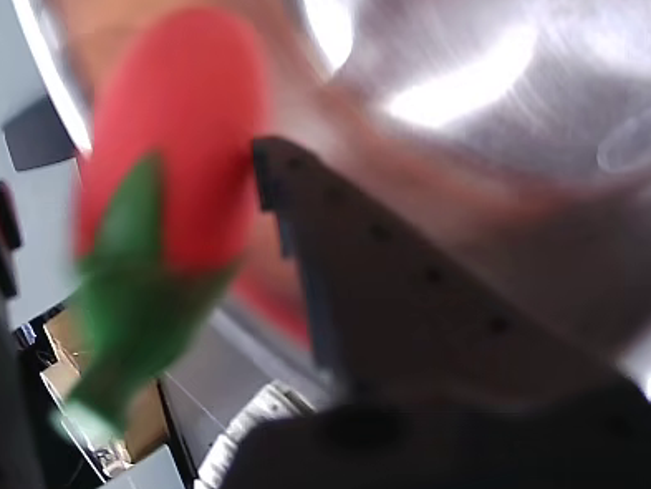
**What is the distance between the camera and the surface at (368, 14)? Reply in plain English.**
The z-distance from the camera to the surface at (368, 14) is 0.225 m.

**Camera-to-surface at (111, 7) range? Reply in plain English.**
The distance between the lens and the surface at (111, 7) is 0.211 m.

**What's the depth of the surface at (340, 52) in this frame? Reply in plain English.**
The image puts the surface at (340, 52) at a depth of 0.237 m.

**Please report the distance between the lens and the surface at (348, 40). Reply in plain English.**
In this image, the depth of the surface at (348, 40) is roughly 0.233 m.

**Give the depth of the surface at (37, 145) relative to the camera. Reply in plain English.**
In camera coordinates, the surface at (37, 145) has a depth of 0.441 m.

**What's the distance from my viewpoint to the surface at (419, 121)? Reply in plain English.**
The estimated depth of the surface at (419, 121) from the camera is 0.231 m.

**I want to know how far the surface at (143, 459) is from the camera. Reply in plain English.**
The distance from the camera to the surface at (143, 459) comes out to 0.741 m.

